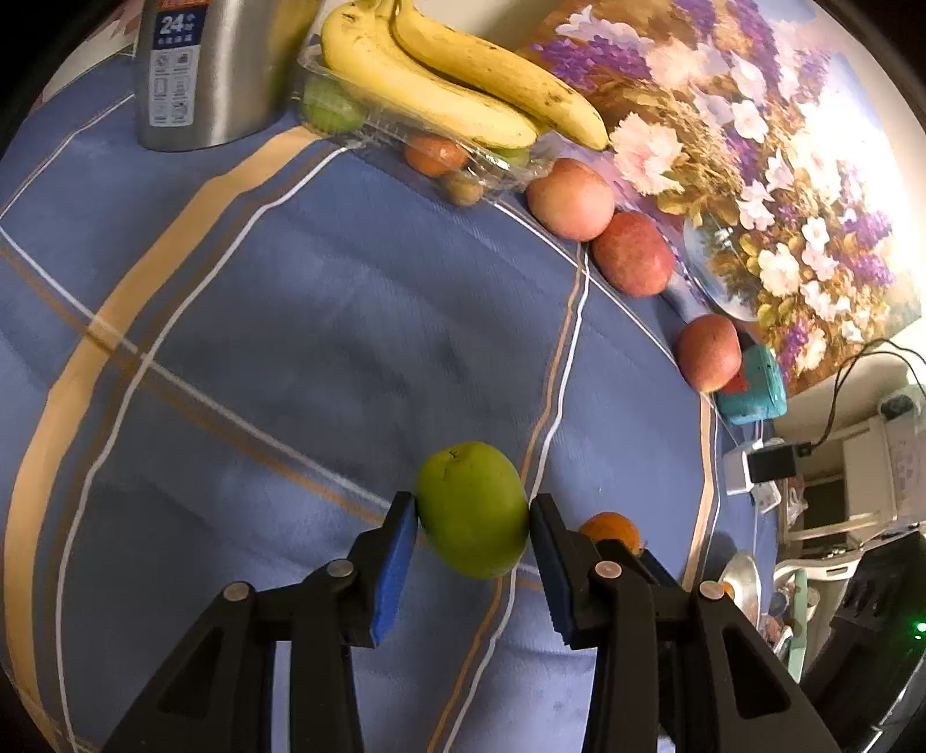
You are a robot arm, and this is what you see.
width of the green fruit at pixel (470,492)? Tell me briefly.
Best guess: 3.6 centimeters.

